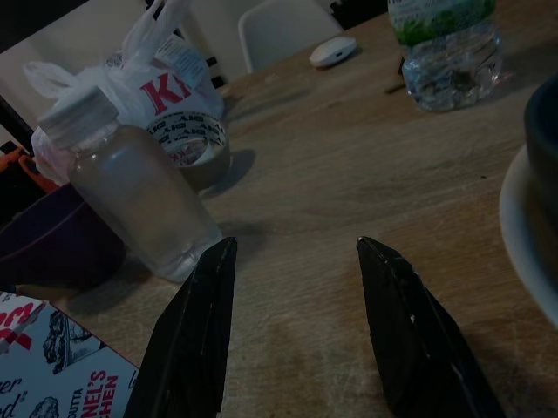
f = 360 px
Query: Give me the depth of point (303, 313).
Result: Roughly 6.6 inches from the viewpoint.
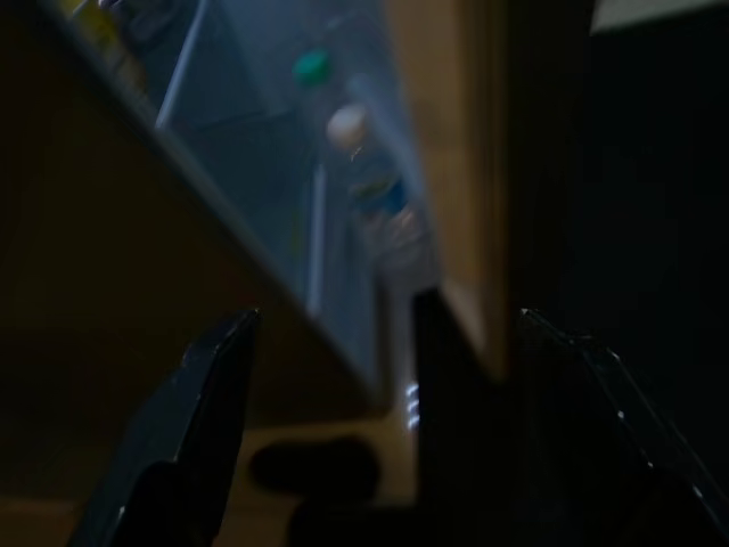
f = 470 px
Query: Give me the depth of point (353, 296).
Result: Roughly 25.0 inches from the viewpoint.
